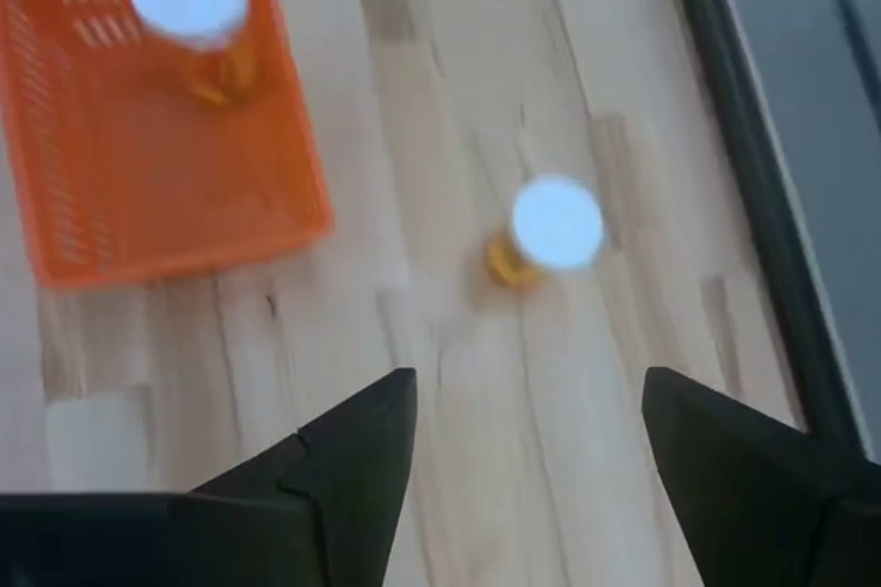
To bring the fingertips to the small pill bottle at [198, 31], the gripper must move 12.8 cm left, 8.2 cm up and 14.7 cm forward.
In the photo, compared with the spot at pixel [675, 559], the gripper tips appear higher.
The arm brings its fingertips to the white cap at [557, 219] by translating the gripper 2.4 cm right, 0.4 cm up and 14.5 cm forward.
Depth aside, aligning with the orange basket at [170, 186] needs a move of 16.8 cm left and 1.4 cm up.
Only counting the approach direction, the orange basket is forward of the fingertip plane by 17.5 cm.
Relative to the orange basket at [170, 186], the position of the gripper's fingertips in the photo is lower.
